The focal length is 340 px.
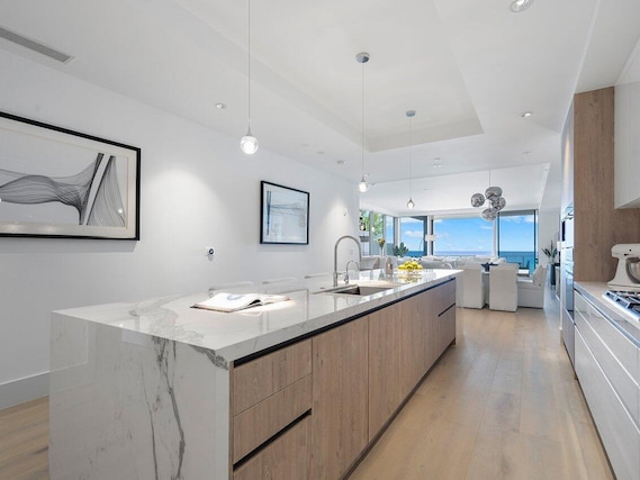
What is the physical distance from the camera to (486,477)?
5.42 feet

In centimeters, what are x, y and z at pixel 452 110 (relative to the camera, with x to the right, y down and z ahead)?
(152, -148, 386)

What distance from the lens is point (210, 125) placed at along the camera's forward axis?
373cm

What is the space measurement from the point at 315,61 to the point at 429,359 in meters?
2.70

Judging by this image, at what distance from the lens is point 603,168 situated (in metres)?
2.81

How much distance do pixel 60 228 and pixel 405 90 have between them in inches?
129

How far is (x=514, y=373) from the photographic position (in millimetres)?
3000

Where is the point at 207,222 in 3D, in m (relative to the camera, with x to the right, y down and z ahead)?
(-1.25, -0.20, 3.81)

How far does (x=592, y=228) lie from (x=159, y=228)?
3.91 m

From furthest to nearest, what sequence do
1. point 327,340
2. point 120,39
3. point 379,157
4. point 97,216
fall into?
point 379,157 > point 97,216 > point 120,39 > point 327,340

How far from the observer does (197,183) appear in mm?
3712

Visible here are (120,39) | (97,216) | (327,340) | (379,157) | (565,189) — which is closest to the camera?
(327,340)

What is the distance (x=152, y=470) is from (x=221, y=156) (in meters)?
3.41

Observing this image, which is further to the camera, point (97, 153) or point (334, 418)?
point (97, 153)

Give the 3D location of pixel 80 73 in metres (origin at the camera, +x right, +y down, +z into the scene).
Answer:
(-1.85, -1.28, 2.65)

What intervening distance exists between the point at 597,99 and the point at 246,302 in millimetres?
3299

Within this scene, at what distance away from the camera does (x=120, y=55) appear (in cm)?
239

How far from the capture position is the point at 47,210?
101 inches

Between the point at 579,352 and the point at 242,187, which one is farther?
the point at 242,187

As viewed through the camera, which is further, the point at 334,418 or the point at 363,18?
the point at 363,18

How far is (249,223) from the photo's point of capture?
4338 mm

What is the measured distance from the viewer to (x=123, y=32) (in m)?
2.13

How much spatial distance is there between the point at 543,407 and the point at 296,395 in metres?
2.10
